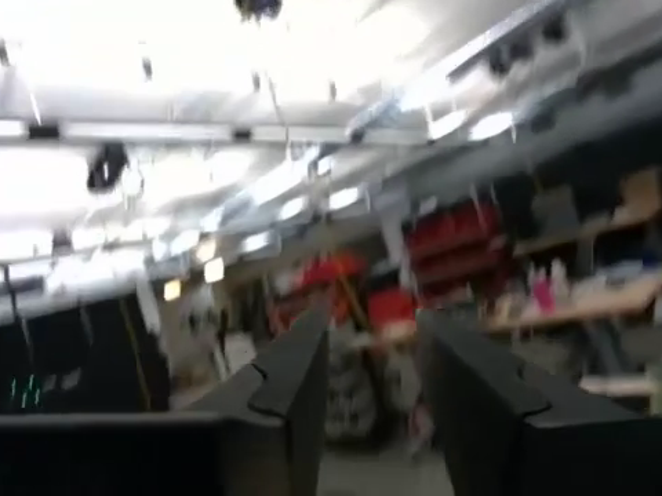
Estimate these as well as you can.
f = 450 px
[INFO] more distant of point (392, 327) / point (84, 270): Point (84, 270)
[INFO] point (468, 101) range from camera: 15.5 ft
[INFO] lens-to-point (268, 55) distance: 11.2 ft
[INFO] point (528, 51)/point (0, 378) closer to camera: Point (0, 378)
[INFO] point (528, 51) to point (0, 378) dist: 15.7 ft
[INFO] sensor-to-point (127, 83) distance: 10.6 ft
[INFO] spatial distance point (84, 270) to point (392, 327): 10.1 ft
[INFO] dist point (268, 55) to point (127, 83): 3.4 ft
